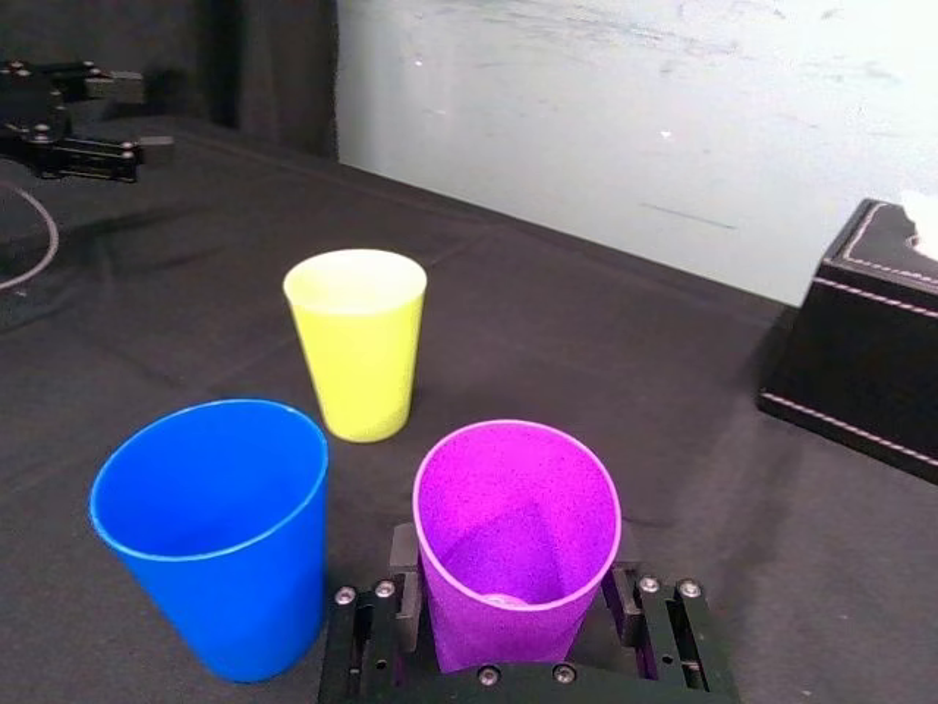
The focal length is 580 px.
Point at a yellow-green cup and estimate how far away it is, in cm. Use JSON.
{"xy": [355, 343], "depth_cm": 25.0}
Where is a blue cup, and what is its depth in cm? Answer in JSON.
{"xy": [219, 536], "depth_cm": 21.2}
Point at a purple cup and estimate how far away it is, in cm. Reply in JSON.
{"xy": [513, 544], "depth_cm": 19.7}
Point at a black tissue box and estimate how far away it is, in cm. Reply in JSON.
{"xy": [874, 338], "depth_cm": 27.6}
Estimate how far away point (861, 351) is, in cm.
28.3
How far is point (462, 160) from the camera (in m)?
0.893
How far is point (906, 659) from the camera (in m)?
0.214
